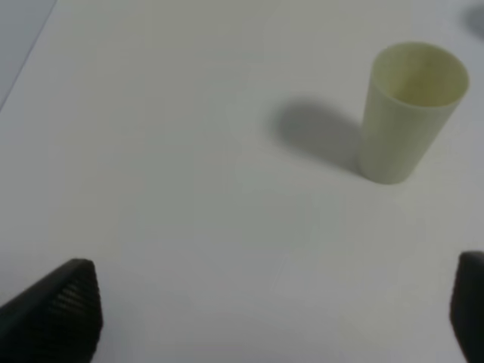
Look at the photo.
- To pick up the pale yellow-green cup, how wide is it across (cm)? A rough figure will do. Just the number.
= 6
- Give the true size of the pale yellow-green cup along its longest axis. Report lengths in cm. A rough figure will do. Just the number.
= 11
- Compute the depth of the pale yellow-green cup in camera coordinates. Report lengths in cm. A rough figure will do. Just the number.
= 35
